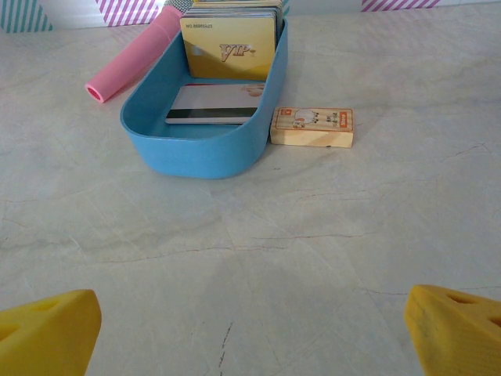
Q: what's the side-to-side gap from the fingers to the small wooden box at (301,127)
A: 3.8 cm right
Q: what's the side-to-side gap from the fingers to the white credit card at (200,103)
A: 4.4 cm left
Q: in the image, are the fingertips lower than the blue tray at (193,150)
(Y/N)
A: Y
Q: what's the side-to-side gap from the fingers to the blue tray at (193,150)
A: 3.6 cm left
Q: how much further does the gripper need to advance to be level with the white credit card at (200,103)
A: approx. 21.3 cm
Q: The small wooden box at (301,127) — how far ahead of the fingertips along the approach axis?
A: approx. 15.8 cm
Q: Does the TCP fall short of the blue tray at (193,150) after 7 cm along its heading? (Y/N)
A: Y
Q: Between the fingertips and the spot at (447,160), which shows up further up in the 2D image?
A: the spot at (447,160)
